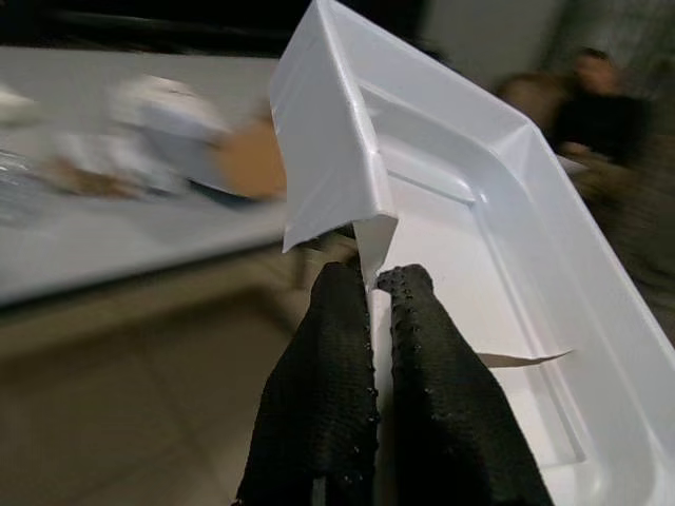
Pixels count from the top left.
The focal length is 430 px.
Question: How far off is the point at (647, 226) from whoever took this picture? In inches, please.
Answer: 35.5 in.

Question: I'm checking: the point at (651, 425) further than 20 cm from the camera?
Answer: No.

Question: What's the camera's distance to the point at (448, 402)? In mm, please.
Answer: 57 mm.

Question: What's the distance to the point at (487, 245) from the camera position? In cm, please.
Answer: 18.5 cm.

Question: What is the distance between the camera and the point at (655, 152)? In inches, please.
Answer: 35.4 in.

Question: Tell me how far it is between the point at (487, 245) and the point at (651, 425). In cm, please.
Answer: 8.3 cm.

